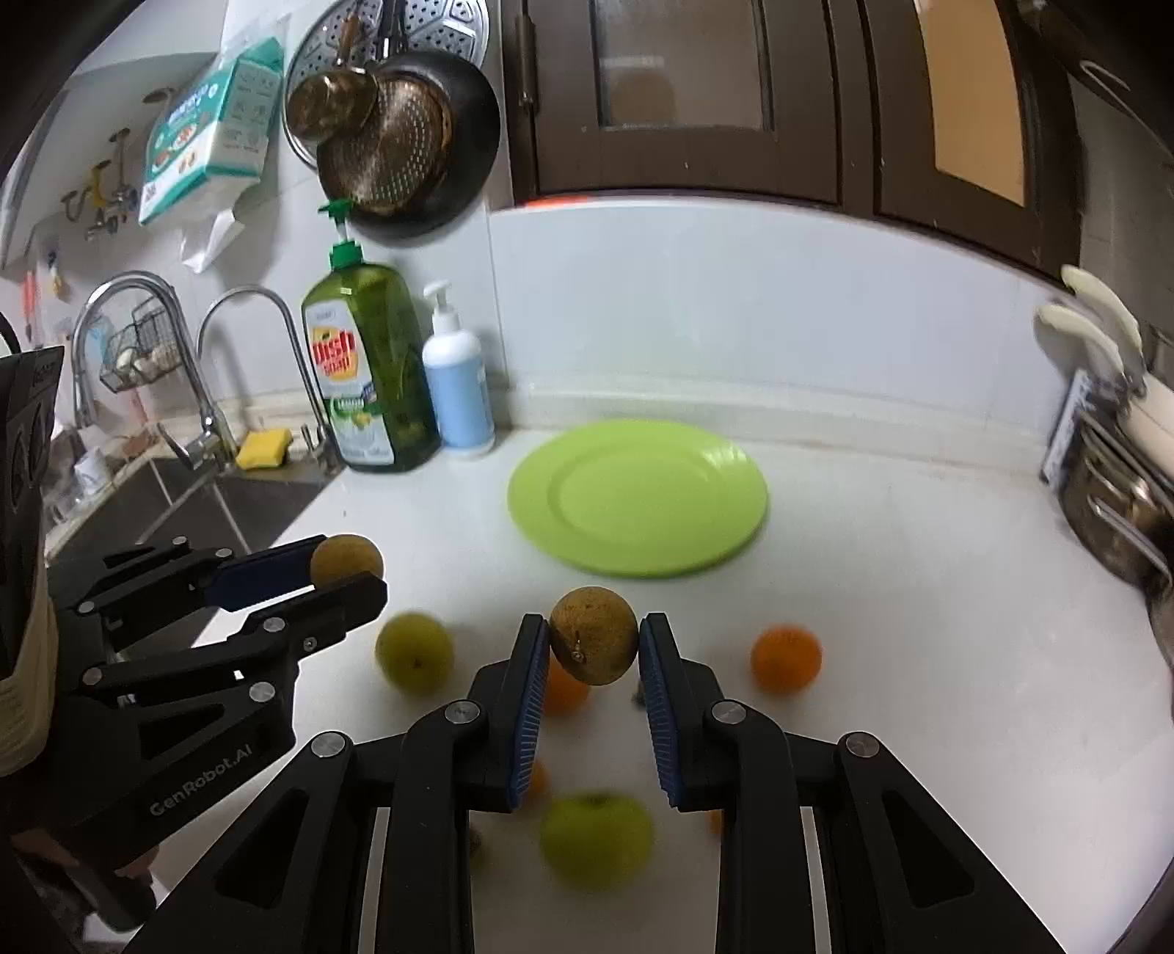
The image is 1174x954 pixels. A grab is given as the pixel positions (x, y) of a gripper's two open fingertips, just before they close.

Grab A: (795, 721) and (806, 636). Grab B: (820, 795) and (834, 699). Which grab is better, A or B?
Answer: A

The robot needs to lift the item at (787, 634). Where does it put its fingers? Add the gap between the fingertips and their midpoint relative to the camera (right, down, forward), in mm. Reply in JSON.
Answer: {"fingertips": [[776, 727], [781, 624]], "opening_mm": 74, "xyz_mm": [110, 98, 237]}

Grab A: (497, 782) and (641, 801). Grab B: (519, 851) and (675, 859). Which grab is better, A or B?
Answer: B

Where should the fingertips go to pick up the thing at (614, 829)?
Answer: [[522, 861], [671, 823]]

